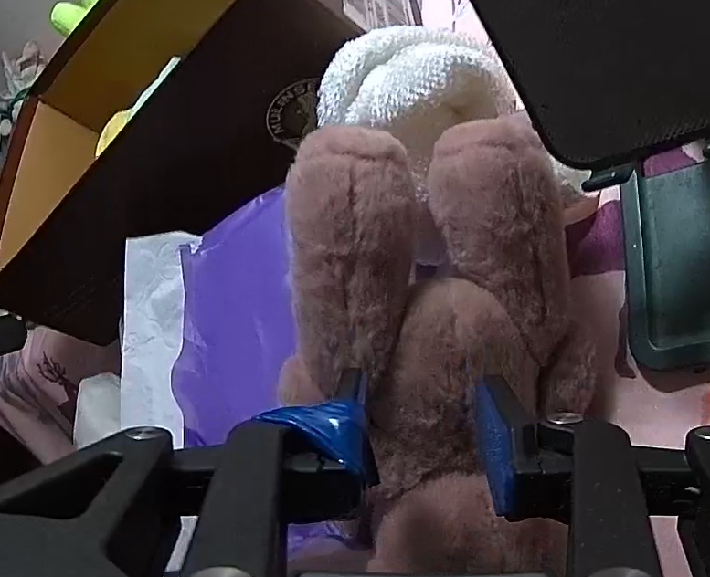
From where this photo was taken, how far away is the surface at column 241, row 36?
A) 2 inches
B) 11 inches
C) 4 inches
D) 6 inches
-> B) 11 inches
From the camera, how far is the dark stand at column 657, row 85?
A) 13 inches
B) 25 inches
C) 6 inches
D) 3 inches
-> C) 6 inches
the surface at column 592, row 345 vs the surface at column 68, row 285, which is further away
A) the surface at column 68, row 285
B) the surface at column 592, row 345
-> A) the surface at column 68, row 285
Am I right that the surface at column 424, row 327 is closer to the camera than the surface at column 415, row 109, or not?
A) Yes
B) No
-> A) Yes
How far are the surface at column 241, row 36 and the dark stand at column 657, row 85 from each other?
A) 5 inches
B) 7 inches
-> B) 7 inches
